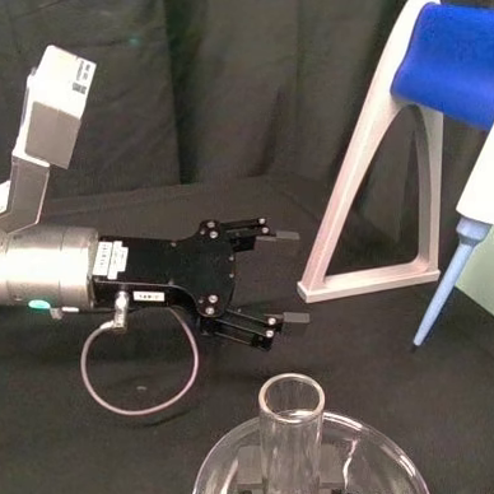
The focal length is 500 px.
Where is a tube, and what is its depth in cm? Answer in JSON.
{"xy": [292, 397], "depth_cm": 15.0}
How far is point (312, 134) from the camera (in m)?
0.787
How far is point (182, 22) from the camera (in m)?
0.653
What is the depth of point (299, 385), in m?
0.148
